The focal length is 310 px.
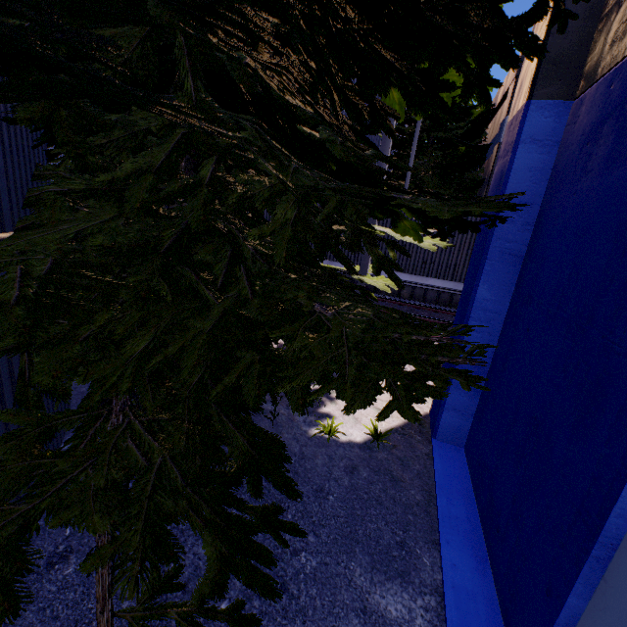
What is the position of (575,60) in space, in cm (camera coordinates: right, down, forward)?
(308, -298, 369)

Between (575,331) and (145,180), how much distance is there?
12.5 ft

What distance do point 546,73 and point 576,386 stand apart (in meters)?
3.78

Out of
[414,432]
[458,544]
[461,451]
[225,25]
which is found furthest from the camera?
[414,432]

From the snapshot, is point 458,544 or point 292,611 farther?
point 458,544

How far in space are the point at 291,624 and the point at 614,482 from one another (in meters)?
2.70

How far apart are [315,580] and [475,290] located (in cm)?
406

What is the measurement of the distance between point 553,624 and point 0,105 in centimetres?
577

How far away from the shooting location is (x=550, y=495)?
8.37 feet

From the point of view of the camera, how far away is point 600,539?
6.42 ft

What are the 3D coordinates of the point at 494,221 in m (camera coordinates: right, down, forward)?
(2.27, -1.15, 3.94)

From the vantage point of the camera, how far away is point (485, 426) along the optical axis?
14.4ft

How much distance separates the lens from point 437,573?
3.23 m

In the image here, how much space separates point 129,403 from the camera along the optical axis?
2.02 metres

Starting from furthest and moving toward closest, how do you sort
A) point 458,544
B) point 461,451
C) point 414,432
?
point 414,432 → point 461,451 → point 458,544

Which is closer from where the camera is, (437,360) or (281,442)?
(437,360)

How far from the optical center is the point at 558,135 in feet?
12.8

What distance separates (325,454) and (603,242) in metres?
4.07

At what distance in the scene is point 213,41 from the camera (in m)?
2.24

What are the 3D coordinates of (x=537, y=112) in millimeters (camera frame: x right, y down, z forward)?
(2787, -2506, 3902)

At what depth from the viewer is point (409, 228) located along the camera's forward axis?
14.8 ft

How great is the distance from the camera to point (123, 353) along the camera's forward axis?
2.19 metres
